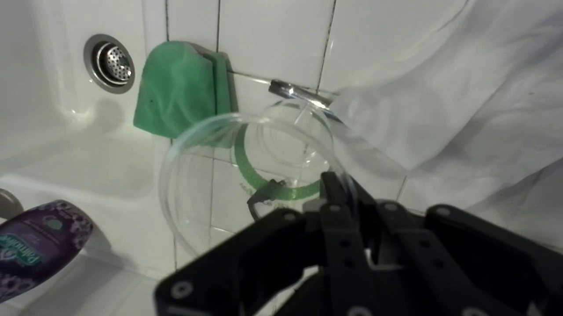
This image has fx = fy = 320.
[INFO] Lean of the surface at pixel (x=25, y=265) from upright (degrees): 5°
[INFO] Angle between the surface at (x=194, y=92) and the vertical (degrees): 81°
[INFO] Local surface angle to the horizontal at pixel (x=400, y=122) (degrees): 36°
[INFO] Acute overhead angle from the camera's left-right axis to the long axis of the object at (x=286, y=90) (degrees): 19°
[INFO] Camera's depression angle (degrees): 60°
